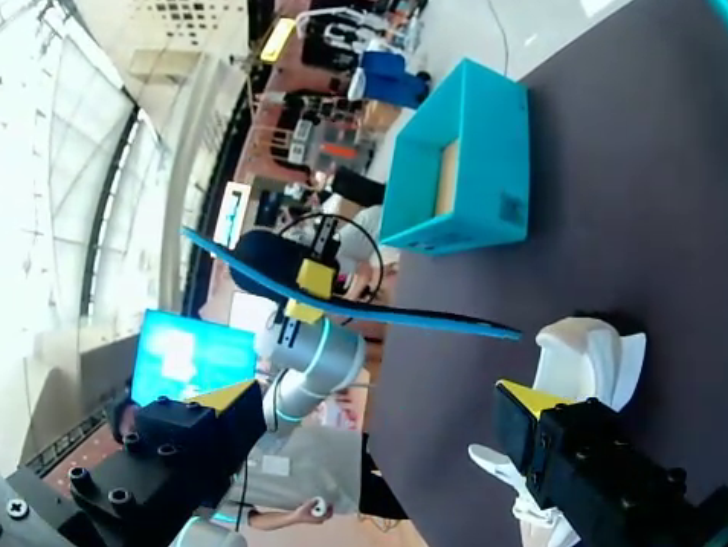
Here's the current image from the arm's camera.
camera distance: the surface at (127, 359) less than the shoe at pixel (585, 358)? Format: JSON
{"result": false}
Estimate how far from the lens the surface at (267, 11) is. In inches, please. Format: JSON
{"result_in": 191.9}
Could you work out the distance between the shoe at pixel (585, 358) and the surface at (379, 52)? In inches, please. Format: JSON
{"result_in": 150.1}
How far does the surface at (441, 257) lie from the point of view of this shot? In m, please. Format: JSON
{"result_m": 0.742}
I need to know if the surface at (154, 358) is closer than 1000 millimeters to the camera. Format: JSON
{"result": false}
